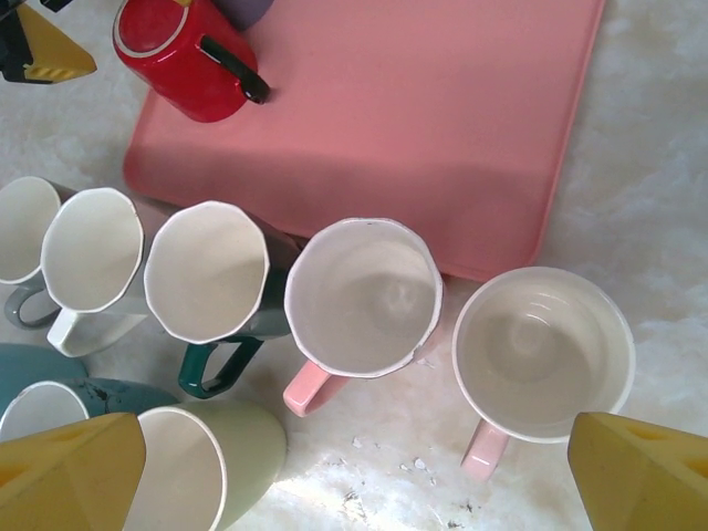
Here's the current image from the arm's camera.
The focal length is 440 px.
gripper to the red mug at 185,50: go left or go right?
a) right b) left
b
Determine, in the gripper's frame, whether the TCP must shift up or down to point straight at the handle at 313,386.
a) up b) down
b
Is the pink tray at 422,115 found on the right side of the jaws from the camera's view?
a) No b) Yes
b
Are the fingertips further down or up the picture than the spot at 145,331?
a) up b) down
b
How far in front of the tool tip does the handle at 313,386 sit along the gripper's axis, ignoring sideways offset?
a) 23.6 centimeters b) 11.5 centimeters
b
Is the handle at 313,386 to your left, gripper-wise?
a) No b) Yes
b
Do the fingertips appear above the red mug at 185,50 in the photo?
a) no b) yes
a
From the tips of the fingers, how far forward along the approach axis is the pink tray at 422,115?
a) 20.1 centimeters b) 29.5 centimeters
b
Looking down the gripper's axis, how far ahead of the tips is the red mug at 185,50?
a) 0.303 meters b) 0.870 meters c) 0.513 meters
a
